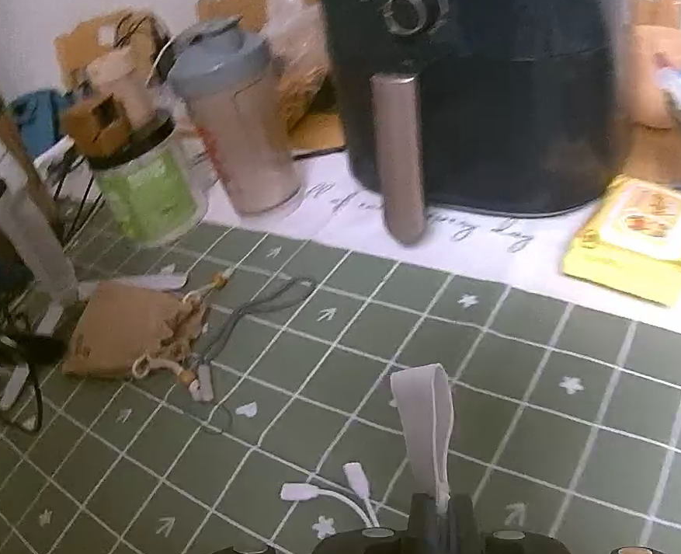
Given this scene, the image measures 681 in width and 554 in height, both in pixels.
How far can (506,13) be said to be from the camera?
36.7 cm

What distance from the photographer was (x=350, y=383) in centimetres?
39.0

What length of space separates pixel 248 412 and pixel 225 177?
24.5cm

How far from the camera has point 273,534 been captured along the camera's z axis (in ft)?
1.037

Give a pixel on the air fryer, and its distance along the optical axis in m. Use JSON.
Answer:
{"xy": [473, 45], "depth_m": 0.391}

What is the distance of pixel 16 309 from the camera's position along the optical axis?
590 millimetres

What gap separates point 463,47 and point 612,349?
9.38 inches

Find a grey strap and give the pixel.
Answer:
(422, 426)

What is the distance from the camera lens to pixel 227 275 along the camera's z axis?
0.521m

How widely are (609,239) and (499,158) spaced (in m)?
0.111

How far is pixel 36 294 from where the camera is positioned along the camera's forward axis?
598mm

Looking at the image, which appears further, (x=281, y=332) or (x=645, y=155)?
(x=645, y=155)

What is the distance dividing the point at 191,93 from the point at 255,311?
0.197 meters

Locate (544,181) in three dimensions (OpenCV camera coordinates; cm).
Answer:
(16.2, -8.1, 45.1)

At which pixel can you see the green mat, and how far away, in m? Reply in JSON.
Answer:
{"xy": [605, 389], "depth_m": 0.335}

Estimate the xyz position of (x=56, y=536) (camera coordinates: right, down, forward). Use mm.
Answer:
(-210, 171, 350)

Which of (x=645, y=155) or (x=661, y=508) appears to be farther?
(x=645, y=155)

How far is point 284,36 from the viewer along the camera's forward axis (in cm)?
71.4

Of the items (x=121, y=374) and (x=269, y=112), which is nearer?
(x=121, y=374)

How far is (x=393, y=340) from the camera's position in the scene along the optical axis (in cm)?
41.1
